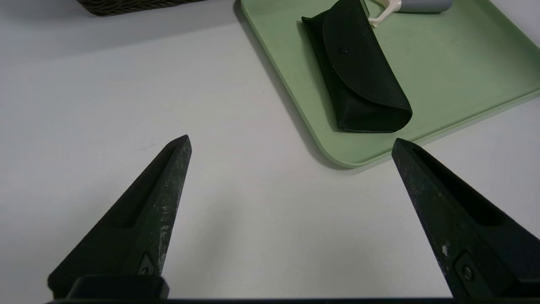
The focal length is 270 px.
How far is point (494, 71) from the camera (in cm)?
36.1
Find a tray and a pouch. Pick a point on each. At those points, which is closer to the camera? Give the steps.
Tray: at (463, 71), depth ≈ 35.2 cm
Pouch: at (358, 71), depth ≈ 27.6 cm
Depths: 27.6 < 35.2
Closer to the camera: pouch
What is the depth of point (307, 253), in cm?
22.8
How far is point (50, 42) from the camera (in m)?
0.279
